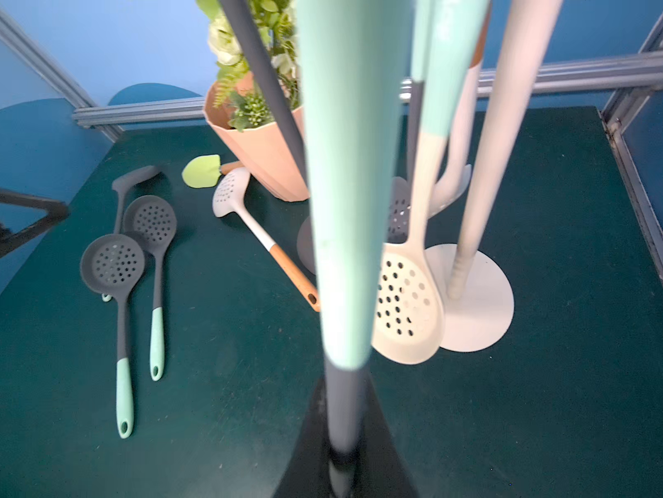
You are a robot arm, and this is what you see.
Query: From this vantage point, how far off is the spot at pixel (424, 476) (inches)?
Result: I'd estimate 12.3 inches.
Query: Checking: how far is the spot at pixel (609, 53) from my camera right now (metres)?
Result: 0.393 metres.
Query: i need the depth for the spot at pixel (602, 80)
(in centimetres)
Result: Around 38.5 centimetres.
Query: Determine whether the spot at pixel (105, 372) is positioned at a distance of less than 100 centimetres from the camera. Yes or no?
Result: Yes
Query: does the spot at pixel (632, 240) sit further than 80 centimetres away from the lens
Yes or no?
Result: No
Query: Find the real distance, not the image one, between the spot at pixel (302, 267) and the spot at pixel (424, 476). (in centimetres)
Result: Looks like 29.0 centimetres.
